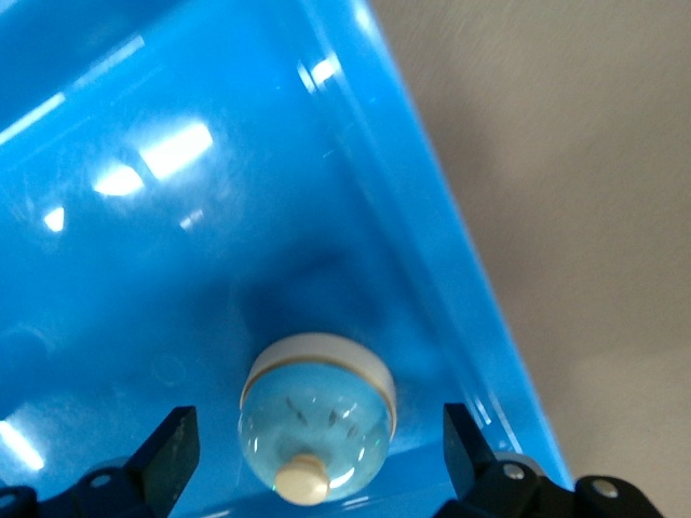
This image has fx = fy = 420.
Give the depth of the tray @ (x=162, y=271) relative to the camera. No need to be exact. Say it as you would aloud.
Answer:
six inches
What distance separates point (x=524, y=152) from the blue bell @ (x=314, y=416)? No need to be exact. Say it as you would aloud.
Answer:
four inches
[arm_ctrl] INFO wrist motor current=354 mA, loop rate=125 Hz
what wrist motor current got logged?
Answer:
354 mA
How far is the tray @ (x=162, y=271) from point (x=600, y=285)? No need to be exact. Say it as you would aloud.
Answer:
six inches
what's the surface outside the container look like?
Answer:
It's a plain beige or tan surface.
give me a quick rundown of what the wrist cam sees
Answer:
A shiny blue plastic tray fills most of the view, with bright light reflections on it. A round domed object with a cream rim and a cream knob, likely a bell, sits in it near the bottom of the frame. Two black gripper fingers come in at the bottom corners, and a plain beige surface shows on the right.
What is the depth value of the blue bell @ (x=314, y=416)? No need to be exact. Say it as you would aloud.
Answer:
six inches
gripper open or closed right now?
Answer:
Open, jaws apart
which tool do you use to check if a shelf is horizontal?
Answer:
A spirit level
